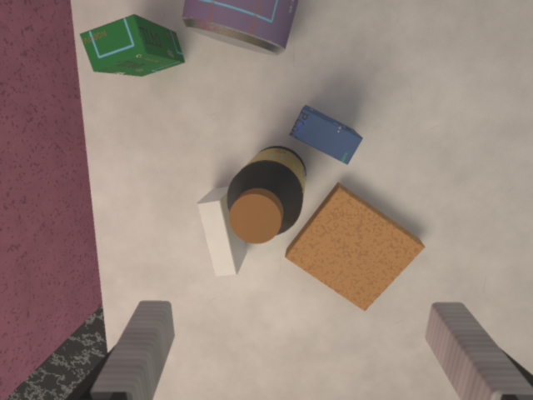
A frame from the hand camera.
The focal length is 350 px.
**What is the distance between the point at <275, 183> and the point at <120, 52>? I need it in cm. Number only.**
13.4

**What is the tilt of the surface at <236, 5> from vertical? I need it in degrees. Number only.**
81

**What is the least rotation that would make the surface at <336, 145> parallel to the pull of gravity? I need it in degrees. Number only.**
90

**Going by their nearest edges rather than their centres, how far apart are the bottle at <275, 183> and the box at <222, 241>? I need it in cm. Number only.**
1.7

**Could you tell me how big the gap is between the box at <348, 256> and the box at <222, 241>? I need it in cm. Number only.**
3.8

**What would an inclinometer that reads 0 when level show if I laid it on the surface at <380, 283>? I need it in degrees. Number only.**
0

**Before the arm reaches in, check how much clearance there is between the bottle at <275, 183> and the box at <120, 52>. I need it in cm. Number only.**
9.6

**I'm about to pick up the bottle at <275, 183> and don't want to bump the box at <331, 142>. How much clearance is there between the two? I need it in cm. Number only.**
1.8

